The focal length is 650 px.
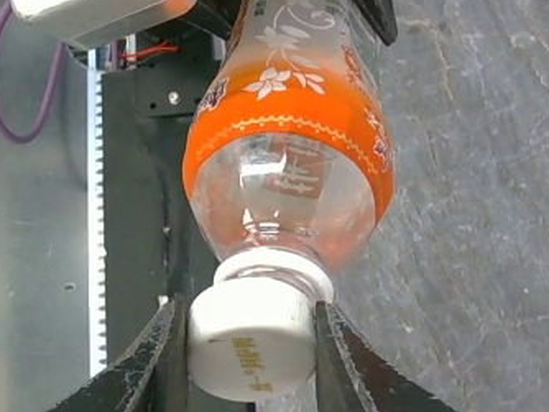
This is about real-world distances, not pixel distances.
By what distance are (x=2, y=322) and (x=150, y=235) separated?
5.73 inches

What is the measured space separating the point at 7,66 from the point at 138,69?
133mm

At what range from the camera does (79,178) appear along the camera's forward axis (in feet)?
1.85

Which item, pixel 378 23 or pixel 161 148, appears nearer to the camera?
pixel 378 23

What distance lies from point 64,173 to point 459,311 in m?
0.35

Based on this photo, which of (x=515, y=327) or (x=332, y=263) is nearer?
(x=332, y=263)

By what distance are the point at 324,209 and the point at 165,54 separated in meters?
0.44

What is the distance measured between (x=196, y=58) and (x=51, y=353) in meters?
0.28

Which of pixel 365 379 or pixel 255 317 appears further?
pixel 255 317

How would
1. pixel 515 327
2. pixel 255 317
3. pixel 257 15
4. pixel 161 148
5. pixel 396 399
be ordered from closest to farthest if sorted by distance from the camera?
pixel 396 399, pixel 255 317, pixel 257 15, pixel 515 327, pixel 161 148

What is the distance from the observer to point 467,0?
576mm

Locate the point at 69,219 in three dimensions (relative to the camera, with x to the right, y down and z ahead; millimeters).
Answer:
(-178, 12, 555)

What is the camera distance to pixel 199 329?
0.13m

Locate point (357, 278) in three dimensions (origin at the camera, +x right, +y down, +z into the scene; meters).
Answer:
(0.067, 0.059, 0.519)

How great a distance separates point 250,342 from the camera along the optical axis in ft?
0.44

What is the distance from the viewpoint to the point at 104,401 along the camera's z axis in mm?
88

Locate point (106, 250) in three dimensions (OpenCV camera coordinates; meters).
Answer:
(-0.143, 0.038, 0.543)

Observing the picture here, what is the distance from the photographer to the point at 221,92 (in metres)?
0.18

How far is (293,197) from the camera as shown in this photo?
16.8cm

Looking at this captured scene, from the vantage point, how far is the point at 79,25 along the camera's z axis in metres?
0.16

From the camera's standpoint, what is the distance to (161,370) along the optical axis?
10.4 centimetres

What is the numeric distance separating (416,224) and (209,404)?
0.725 feet

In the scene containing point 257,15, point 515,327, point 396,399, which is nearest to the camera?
point 396,399
